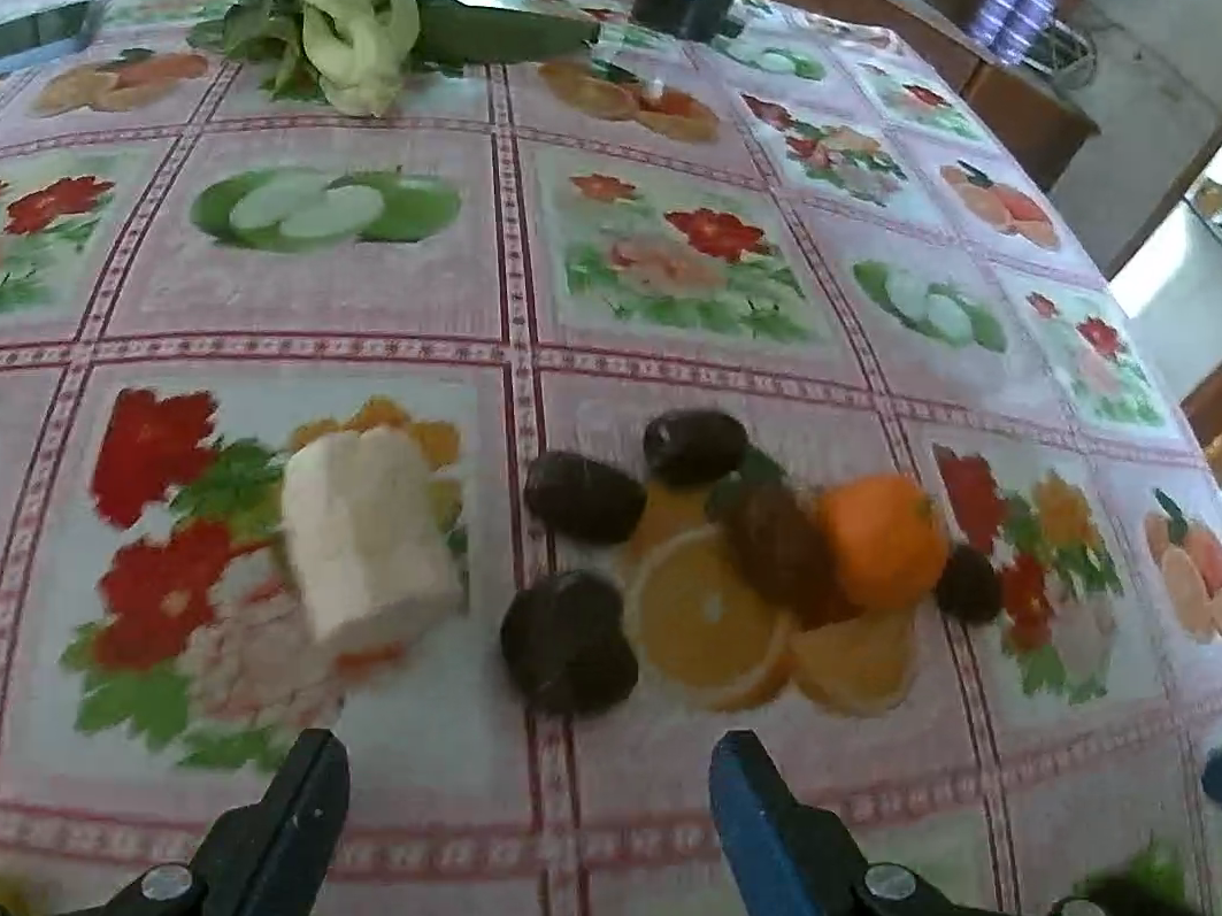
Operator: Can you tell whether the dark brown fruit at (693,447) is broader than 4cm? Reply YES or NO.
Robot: NO.
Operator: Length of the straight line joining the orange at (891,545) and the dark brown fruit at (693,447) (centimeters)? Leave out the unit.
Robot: 5
